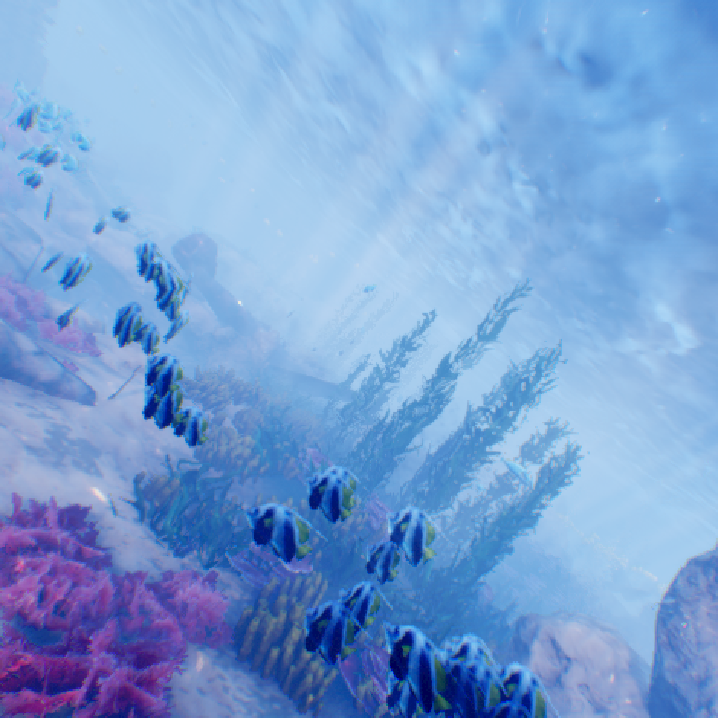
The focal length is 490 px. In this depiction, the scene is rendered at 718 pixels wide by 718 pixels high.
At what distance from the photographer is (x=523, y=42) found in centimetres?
1192

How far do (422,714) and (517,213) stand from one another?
18.1m

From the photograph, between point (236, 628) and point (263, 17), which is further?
point (263, 17)

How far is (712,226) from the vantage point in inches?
480

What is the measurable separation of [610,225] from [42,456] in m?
16.4

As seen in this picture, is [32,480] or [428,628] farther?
[428,628]

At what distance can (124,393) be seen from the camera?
11590 millimetres

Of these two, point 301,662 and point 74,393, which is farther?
point 74,393

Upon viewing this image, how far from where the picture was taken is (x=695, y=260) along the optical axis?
13.8 m

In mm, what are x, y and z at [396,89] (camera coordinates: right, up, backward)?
(1490, 10331, -18885)

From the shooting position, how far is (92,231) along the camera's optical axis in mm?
22709

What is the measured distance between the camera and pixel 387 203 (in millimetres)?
33651

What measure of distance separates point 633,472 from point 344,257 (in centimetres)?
5202

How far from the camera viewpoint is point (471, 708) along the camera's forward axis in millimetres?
4237

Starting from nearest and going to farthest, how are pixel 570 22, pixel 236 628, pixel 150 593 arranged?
pixel 150 593
pixel 236 628
pixel 570 22

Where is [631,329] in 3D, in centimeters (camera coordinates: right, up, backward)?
(1212, 130, -2100)

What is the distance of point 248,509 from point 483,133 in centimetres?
1581

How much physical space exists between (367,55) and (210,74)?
27.7 metres

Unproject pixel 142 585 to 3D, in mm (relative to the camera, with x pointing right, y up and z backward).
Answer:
(-2768, -2933, -6431)

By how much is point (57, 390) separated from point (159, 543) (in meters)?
3.80

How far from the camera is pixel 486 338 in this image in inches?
520

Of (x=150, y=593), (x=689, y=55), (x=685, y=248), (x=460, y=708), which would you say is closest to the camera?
(x=460, y=708)

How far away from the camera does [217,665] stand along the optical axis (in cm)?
639
